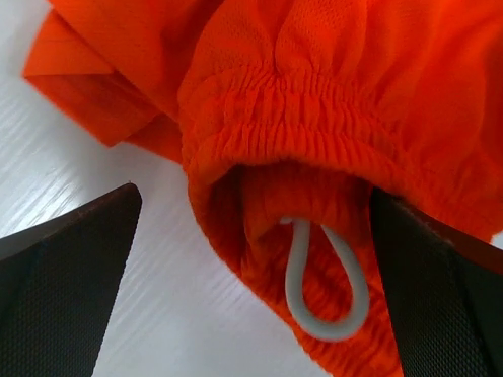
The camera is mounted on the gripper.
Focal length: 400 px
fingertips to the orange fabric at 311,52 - 5.5 centimetres.
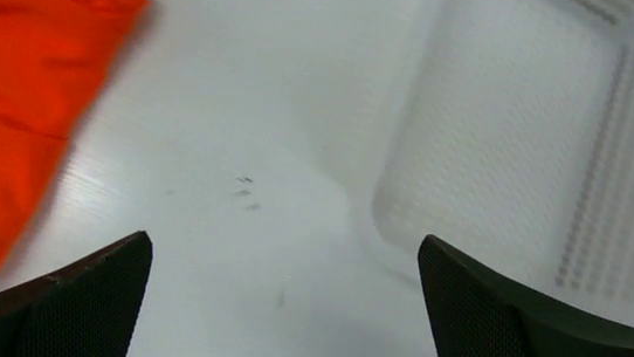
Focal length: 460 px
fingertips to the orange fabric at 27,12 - 28.9 centimetres.
